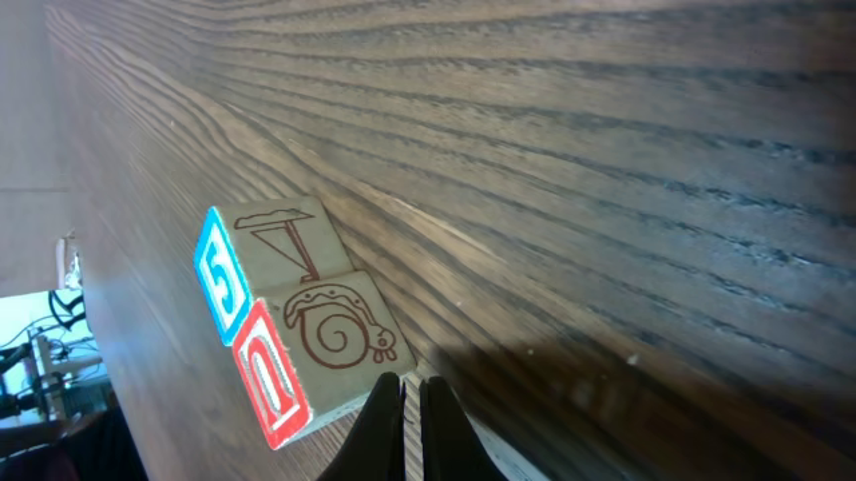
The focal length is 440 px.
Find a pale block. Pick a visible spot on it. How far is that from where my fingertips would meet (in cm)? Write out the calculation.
Where the fingertips would meet: at (423, 397), depth ≈ 9.5 cm
Pale block: at (318, 341), depth ≈ 10.1 cm
Ahead = object depth - fingertip depth = 10.1 - 9.5 = 0.6 cm
Right of the fingertips ≈ -2.4 cm
Down from the fingertips ≈ -1.1 cm
Straight-line distance = √(ahead² + right² + down²) = √(0.6² + (-2.4)² + (-1.1)²) = 2.7 cm
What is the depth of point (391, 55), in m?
0.10
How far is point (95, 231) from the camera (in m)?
0.45
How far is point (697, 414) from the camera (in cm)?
6.5
